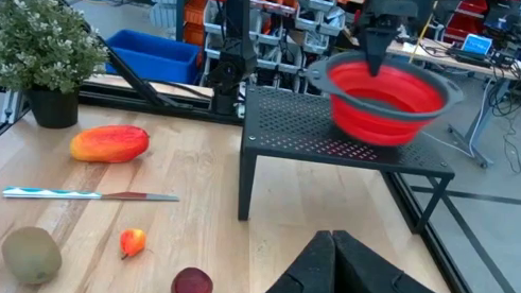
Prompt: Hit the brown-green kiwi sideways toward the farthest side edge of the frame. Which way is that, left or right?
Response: Right

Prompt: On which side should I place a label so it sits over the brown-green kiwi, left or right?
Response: Left

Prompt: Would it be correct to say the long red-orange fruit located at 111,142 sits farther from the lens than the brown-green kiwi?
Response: Yes

